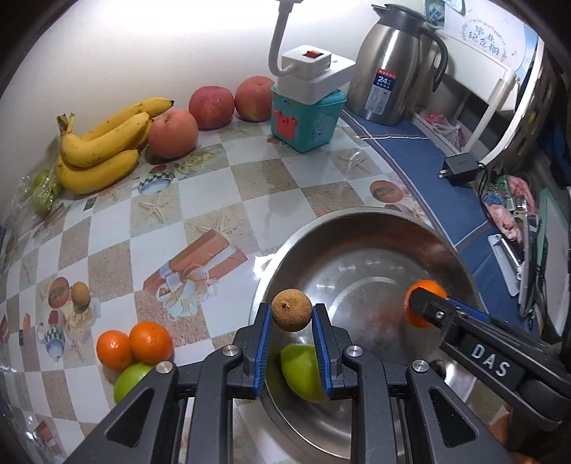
Prompt: Who's closer to the camera, the spot at column 249, row 373 or the spot at column 258, row 165?
Response: spot at column 249, row 373

Prompt: Let me know the depth of the spot at column 197, row 210. Answer in meters. Digits only.
Response: 0.217

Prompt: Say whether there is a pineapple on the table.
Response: No, there is no pineapple on the table.

Prompt: what is distance of the small brown fruit @ column 292, row 309 to the camera
Answer in meters. Digits only.
Response: 0.121

Prompt: which of the spot at column 423, row 188 and the spot at column 307, row 285 does the camera see from farther away
Response: spot at column 423, row 188

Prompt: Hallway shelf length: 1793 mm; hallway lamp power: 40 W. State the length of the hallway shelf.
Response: The hallway shelf is 1793 mm long.

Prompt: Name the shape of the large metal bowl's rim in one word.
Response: Round

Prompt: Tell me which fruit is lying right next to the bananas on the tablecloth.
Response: A reddish peach-like fruit is next to the bananas.

